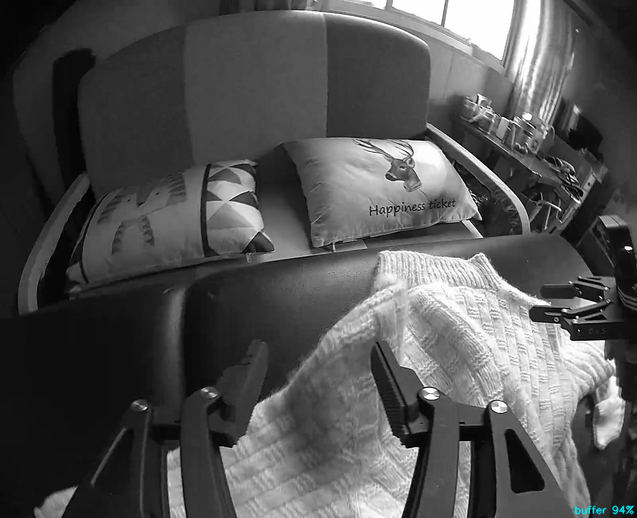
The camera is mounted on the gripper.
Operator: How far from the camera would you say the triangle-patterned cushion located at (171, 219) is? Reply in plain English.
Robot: About 41.0 cm.
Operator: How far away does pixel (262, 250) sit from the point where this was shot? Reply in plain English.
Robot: 46.6 cm from the camera.
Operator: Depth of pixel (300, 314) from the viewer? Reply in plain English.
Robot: Somewhere near 22.4 cm.
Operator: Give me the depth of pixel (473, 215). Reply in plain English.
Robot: Somewhere near 61.7 cm.
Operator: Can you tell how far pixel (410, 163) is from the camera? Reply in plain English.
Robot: Roughly 55.7 cm from the viewpoint.
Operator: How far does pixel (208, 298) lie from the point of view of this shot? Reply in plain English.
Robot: About 22.7 cm from the camera.
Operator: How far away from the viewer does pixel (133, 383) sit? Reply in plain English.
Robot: 16.4 cm or so.
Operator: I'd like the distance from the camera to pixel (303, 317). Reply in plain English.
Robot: The camera is 22.3 cm from pixel (303, 317).
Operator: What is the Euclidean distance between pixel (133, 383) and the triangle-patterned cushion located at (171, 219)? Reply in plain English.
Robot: I'd say 34.6 cm.
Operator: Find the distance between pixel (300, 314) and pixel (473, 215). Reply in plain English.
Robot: I get 66.6 cm.
